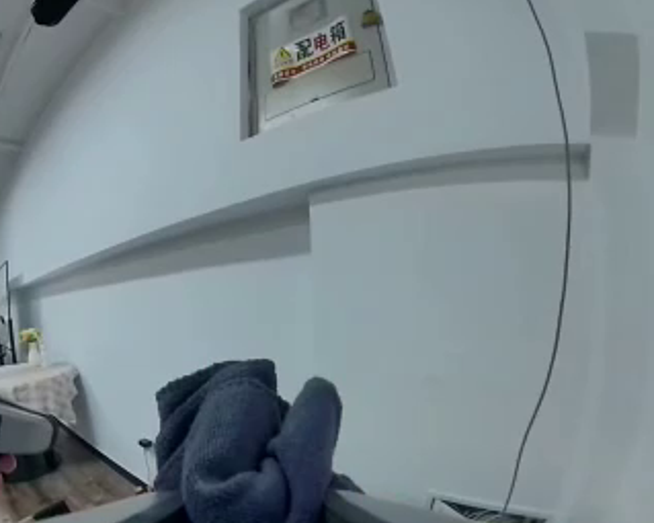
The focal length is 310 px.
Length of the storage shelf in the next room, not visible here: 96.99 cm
### Point (5, 101): how much farther than point (15, 378)? (in centimeters) Roughly is fine.
Roughly 66cm.

### I'm trying to tell which is farther from the camera, point (466, 245) or the cloth at pixel (253, 503).
Point (466, 245) is the more distant one.

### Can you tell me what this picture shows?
A gripper holds a bunched dark blue cloth in front of a pale wall with a labelled electrical panel, a hanging cable, and a cloth-covered table with flowers off to the left.

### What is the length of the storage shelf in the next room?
96.99 cm

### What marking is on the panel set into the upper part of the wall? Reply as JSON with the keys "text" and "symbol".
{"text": "配电箱", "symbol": "yellow warning triangle"}

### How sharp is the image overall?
Somewhat soft and blurry

